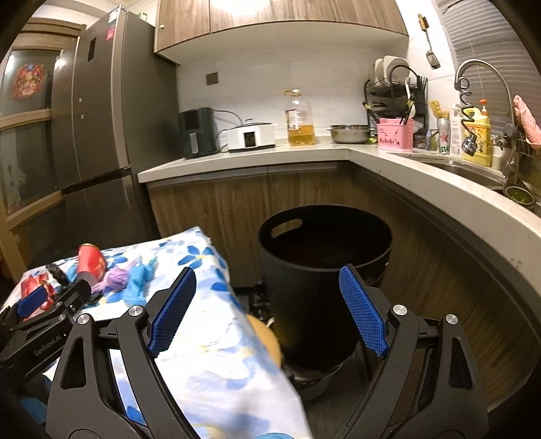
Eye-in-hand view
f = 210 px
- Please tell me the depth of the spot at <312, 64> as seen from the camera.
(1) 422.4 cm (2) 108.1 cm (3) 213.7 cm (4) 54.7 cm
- 2
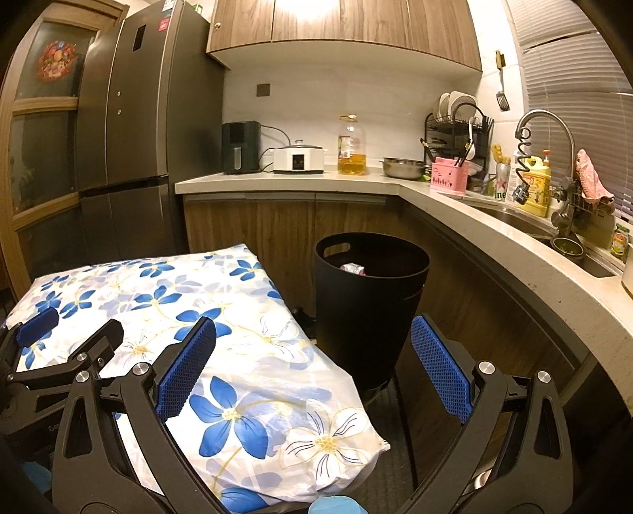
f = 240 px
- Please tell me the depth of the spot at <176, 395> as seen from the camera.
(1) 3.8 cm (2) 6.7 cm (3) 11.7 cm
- 2
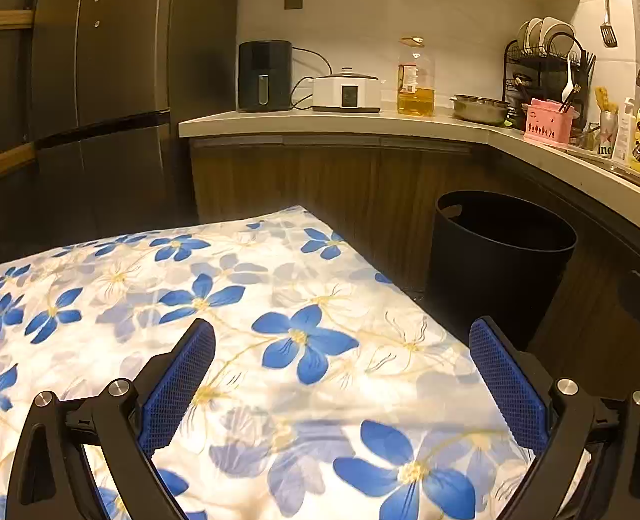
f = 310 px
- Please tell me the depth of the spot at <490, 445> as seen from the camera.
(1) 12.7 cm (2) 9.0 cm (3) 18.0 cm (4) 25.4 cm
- 3
